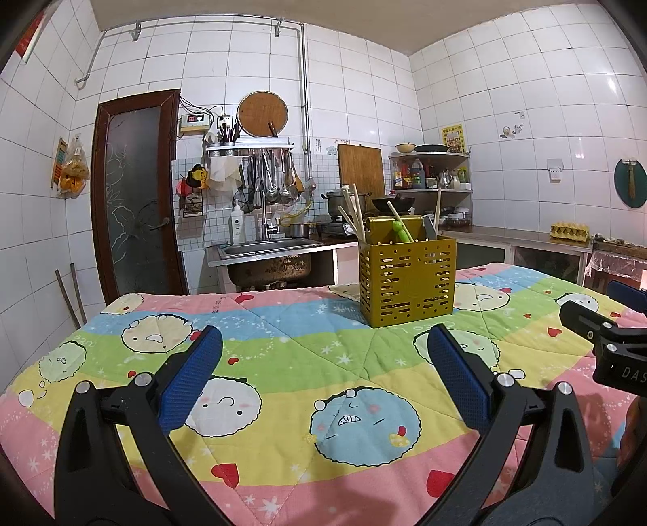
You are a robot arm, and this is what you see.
i need the depth for the quilted table at pixel <283, 348> Answer: Close to 31.6 centimeters.
Compute the depth of the yellow utensil holder at pixel <407, 282> in camera coordinates. Answer: Roughly 36.4 centimeters.
Distance of the quilted table at pixel <283, 348> relative to the yellow utensil holder at pixel <407, 282>? Answer: I get 20.5 centimeters.
Work out how far the green utensil at pixel <401, 232> is from the camera's viewpoint. Answer: Estimated at 40.6 centimeters.
Quick one: depth of the spot at pixel <237, 403>? Answer: Roughly 20.8 centimeters.
What margin of depth does the spot at pixel <276, 100> have over the spot at pixel <225, 389>? Answer: I'd say 128.9 centimeters.
How far does the camera sit from the spot at pixel <132, 361>? Answer: That's 24.6 centimeters.
